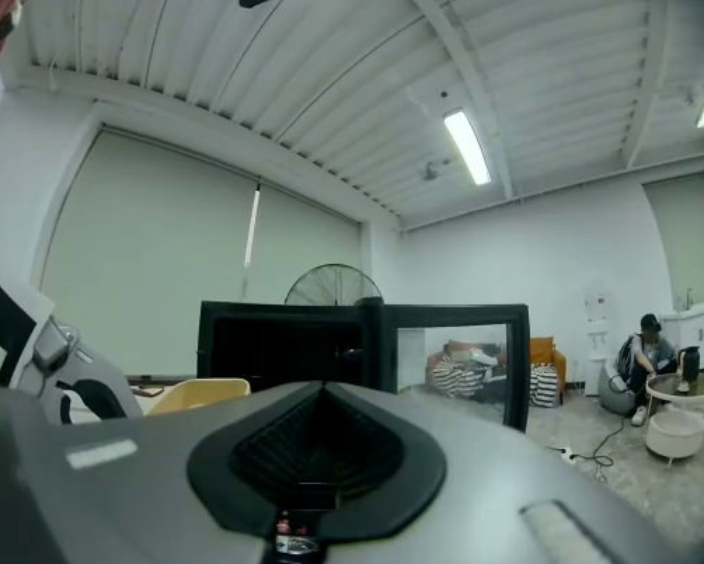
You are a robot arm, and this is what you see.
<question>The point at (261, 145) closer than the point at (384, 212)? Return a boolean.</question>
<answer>true</answer>
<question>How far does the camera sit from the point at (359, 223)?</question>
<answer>It's about 352 cm away.</answer>
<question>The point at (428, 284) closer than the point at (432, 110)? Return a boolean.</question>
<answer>false</answer>
